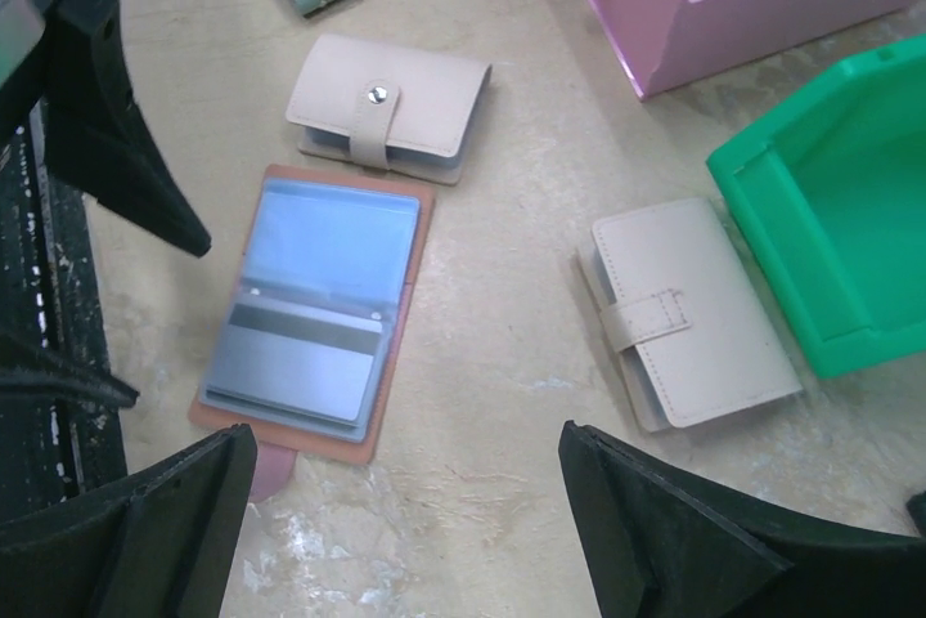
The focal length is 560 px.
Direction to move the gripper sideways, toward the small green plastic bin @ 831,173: right.
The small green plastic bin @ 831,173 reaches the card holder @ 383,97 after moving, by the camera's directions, 24.3 cm to the left, 4.6 cm up and 1.6 cm forward.
